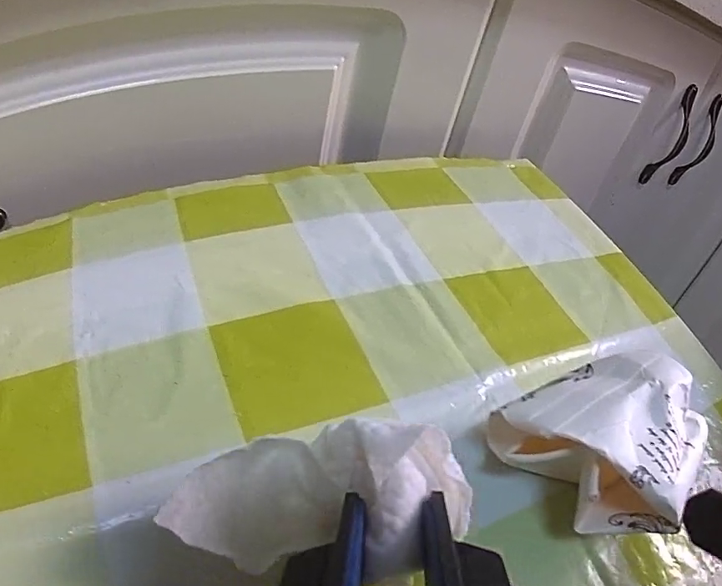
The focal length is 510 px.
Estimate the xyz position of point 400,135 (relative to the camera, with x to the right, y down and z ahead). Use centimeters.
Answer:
(2.6, -11.0, 34.5)

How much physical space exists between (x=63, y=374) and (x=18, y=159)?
0.14 m

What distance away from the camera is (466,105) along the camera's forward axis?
34.7 cm

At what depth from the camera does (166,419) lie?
0.17 metres

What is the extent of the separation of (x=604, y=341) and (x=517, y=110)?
0.688ft

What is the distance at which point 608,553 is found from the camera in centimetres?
15.7

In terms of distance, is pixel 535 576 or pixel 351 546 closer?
pixel 351 546

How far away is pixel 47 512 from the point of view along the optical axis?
5.40 inches

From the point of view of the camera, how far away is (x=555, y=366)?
0.722 feet

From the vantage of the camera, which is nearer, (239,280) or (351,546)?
(351,546)

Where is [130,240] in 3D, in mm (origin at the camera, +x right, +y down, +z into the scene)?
(-113, -29, 236)

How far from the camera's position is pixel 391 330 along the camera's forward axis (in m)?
0.22

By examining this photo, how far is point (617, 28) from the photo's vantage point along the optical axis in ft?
1.09

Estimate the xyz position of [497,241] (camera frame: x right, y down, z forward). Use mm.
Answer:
(76, -30, 282)

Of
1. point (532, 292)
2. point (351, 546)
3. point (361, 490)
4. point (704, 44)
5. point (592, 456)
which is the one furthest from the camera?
point (704, 44)

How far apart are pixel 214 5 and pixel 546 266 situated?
22.9 cm

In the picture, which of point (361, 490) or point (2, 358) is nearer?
point (361, 490)

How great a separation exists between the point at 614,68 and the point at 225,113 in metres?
0.31

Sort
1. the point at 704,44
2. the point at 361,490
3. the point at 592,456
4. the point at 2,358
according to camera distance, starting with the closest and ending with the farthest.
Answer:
the point at 361,490 → the point at 592,456 → the point at 2,358 → the point at 704,44

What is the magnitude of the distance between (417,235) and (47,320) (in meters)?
0.19

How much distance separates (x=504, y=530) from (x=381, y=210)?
0.595ft

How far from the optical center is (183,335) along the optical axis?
7.85 inches

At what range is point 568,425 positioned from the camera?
5.77 inches
